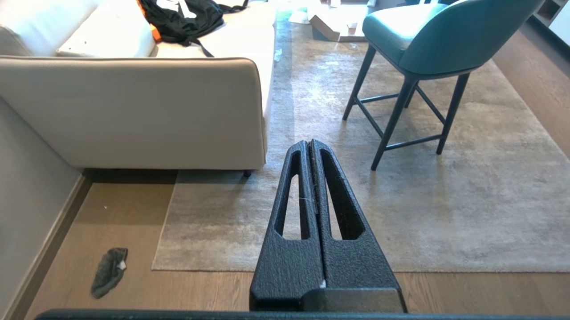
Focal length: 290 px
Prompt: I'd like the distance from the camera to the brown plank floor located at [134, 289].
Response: Roughly 3.5ft.

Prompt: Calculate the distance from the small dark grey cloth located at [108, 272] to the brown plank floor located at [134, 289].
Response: Looks like 0.4ft.

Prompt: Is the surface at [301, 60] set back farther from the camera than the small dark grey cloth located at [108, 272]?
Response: Yes

